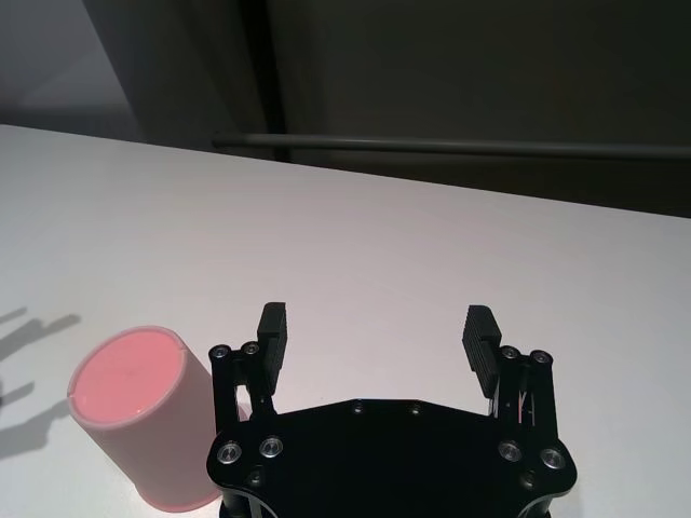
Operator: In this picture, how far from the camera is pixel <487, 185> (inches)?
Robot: 36.0 in
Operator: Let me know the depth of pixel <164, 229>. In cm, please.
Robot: 40.3 cm
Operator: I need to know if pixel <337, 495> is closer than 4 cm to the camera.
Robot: nope
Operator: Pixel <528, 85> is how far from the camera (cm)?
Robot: 78.0 cm
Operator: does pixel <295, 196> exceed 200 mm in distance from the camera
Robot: yep
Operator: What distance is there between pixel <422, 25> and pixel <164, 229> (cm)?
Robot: 60.2 cm
